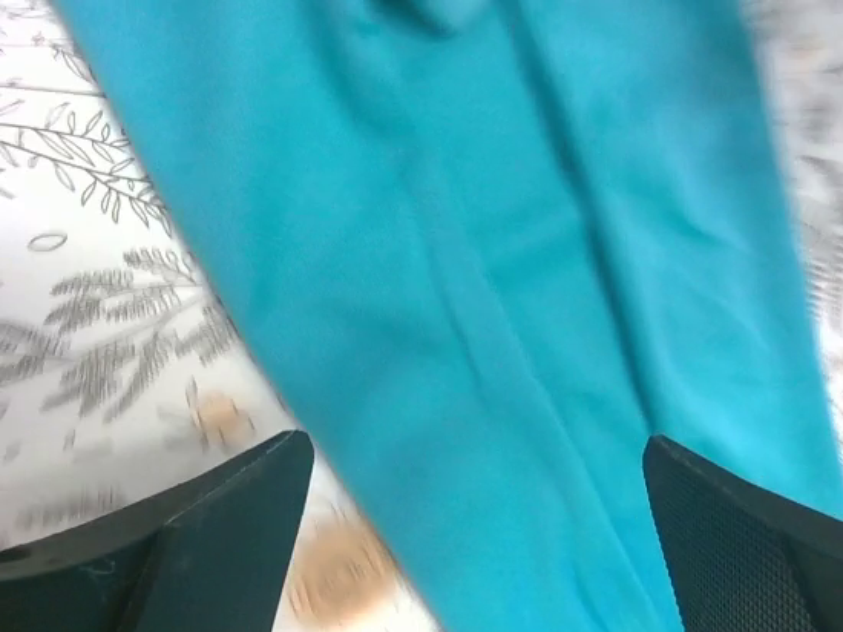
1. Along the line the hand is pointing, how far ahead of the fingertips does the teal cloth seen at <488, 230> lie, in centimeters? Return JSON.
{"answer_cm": 8.7}
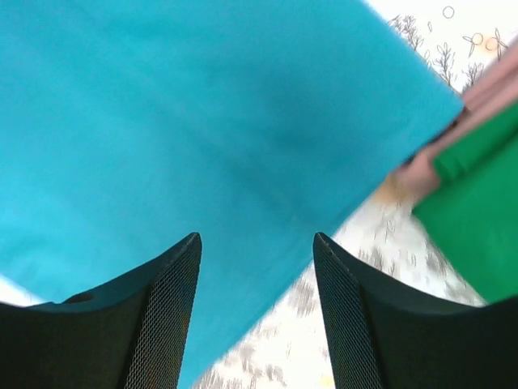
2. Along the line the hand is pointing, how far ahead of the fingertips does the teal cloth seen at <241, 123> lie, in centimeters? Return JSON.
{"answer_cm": 8.9}
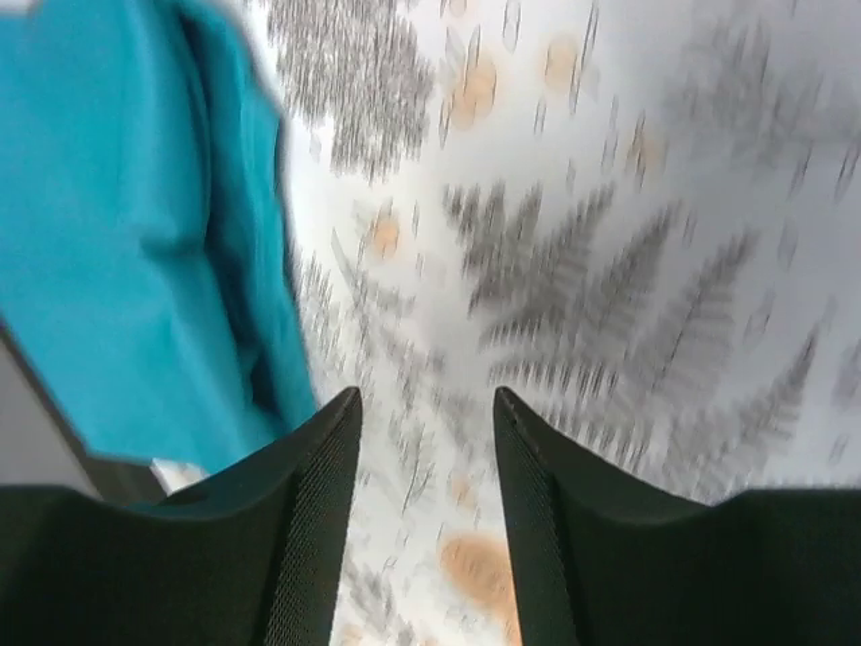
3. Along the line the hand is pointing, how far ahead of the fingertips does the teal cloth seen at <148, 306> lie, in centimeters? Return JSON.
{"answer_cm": 7.5}
